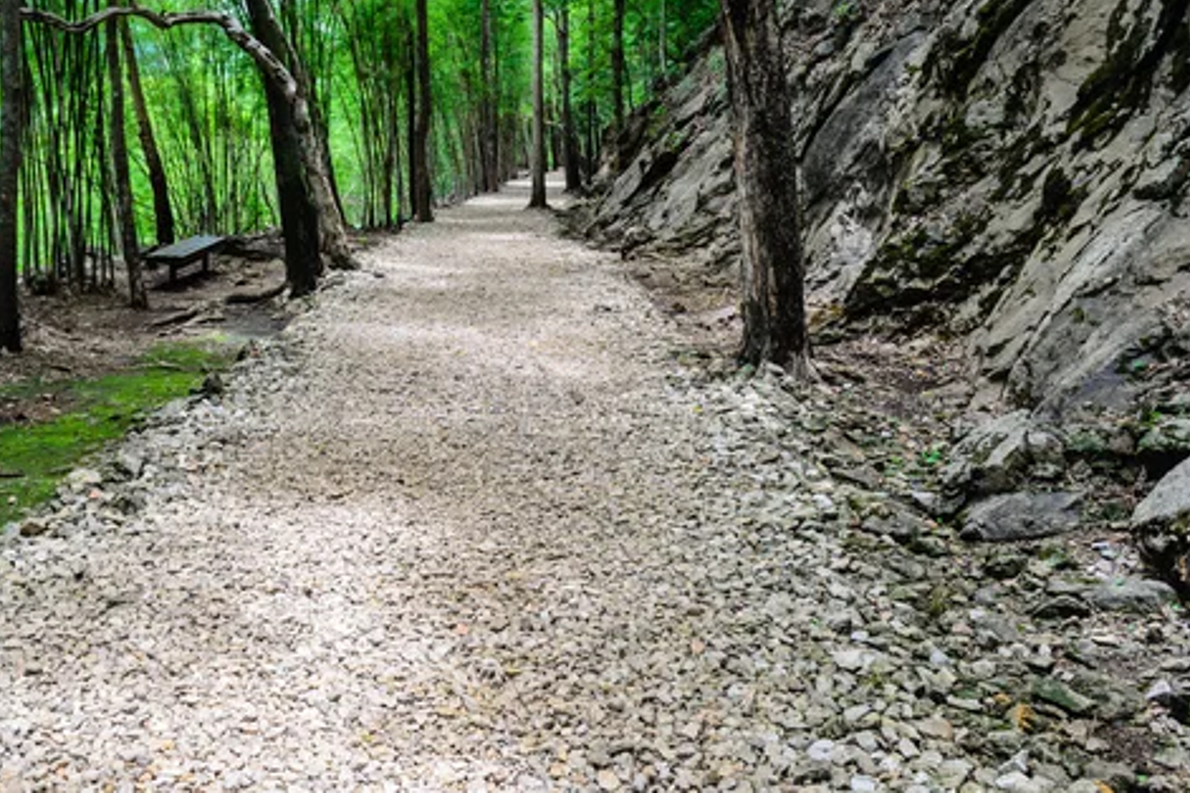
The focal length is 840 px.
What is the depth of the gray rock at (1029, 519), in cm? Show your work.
Opposite edges: (959, 521), (1083, 510)
Physical size ≈ 40.8 cm
Size in the image = sqrt((1083 - 959)^2 + (521 - 510)^2) = 124 px
Distance from the camera = focal length * physical size / size in the image = 840 * 40.8 / 124 = 276.4 cm
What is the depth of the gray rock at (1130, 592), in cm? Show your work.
Opposite edges: (1086, 592), (1175, 597)
Physical size ≈ 24.0 cm
Size in the image = sqrt((1175 - 1086)^2 + (597 - 592)^2) = 89 px
Distance from the camera = focal length * physical size / size in the image = 840 * 24.0 / 89 = 226.5 cm
